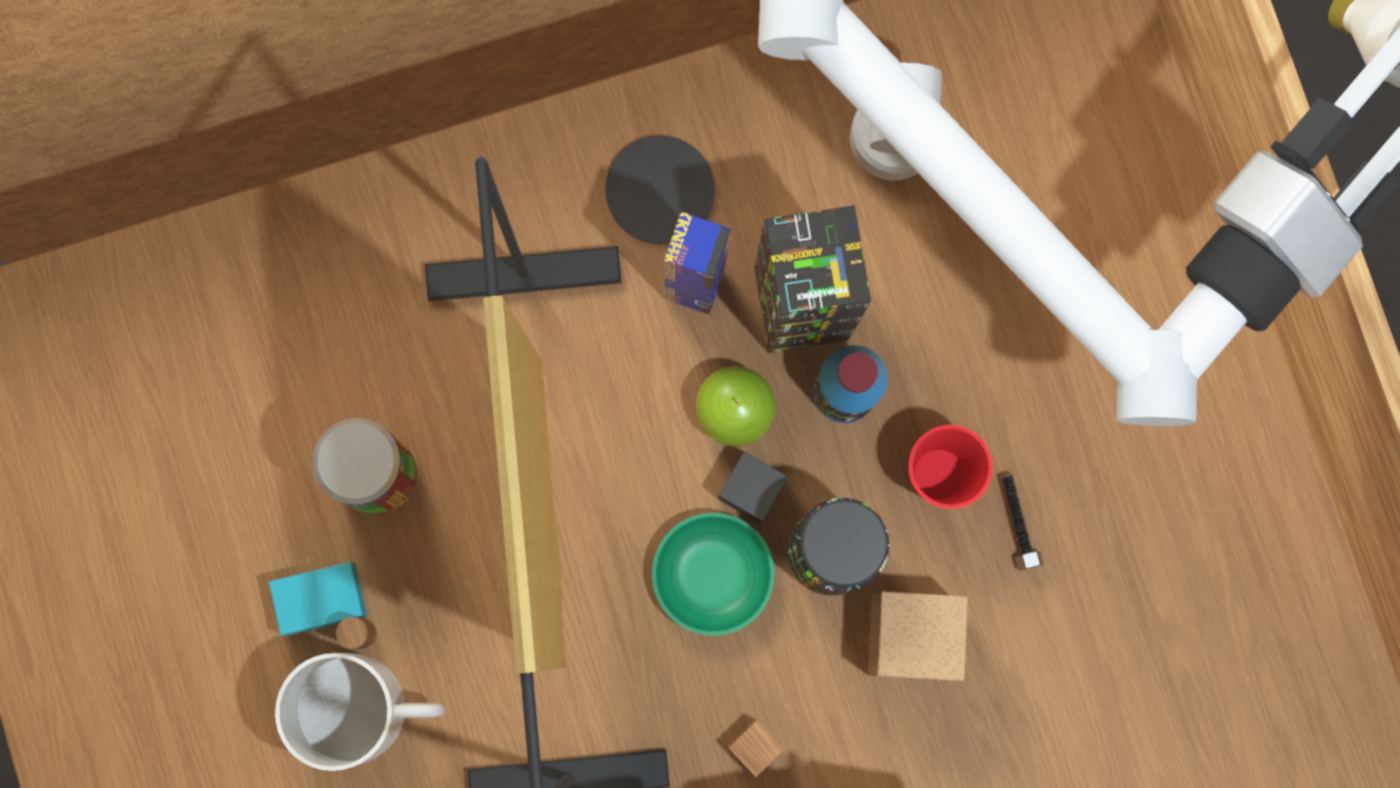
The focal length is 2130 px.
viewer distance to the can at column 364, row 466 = 5.3 ft
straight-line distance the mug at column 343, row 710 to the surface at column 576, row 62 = 2.5 ft
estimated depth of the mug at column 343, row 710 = 5.6 ft
